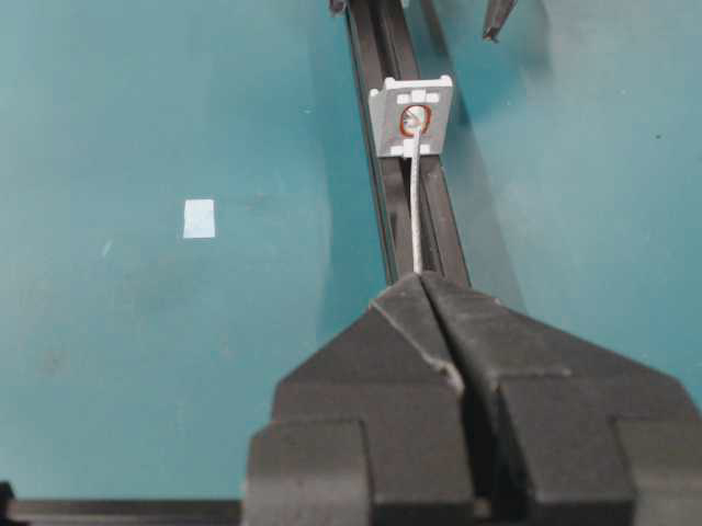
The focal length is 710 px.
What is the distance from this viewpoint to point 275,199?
0.849 feet

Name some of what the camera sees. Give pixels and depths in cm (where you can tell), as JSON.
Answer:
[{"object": "wire", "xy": [416, 202]}, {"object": "fitting", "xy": [414, 119], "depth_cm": 21.0}]

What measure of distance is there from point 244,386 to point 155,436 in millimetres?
29

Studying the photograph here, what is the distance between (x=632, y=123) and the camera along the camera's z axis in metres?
0.290

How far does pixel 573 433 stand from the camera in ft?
0.250

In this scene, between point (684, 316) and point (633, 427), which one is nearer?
point (633, 427)

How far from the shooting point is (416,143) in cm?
21.5

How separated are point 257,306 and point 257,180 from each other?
0.185 feet

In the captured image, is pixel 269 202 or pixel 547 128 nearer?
pixel 269 202

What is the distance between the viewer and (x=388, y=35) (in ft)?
0.856

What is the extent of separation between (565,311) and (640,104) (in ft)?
0.383

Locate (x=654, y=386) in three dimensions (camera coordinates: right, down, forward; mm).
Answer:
(36, 13, 83)

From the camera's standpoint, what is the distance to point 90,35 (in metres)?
0.312

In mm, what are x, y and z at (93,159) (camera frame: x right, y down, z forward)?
(-95, -43, 268)

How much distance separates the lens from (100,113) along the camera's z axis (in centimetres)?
28.3

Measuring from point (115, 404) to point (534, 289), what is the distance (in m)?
0.138

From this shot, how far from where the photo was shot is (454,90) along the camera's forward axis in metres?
0.299
